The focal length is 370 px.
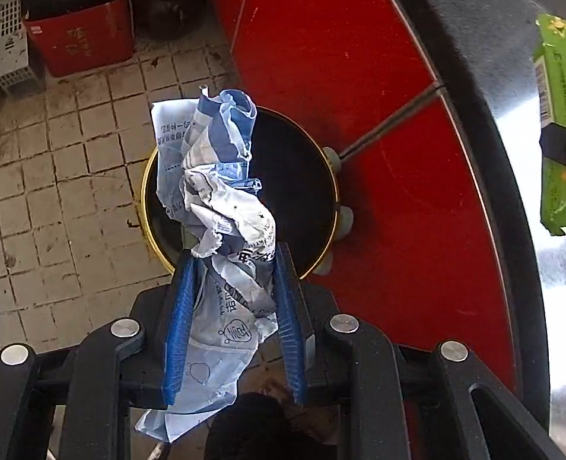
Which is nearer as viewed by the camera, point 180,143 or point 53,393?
point 53,393

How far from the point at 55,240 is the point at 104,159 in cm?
25.7

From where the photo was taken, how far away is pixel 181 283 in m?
0.099

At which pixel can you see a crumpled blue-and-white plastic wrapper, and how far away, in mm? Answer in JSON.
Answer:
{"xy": [222, 197], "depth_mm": 109}

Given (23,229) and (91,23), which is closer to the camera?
(91,23)

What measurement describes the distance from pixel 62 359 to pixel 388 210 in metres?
0.421

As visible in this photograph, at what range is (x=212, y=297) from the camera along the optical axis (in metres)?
0.125

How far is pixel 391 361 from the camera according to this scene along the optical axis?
72 millimetres

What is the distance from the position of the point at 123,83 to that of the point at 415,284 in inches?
35.87

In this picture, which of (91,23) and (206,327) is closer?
(206,327)

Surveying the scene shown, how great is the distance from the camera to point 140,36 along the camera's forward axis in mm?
916

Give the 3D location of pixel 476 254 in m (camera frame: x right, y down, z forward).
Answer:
(0.181, 0.030, 0.307)

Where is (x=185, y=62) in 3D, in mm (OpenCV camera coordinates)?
(-279, -485, 955)

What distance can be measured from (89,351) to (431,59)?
29.2 cm

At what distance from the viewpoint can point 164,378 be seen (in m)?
0.070

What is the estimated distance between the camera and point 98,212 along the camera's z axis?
858 mm

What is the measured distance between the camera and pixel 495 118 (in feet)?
0.725

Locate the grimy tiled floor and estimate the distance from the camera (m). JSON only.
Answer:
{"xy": [38, 197], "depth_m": 0.813}

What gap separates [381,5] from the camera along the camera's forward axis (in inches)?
11.89
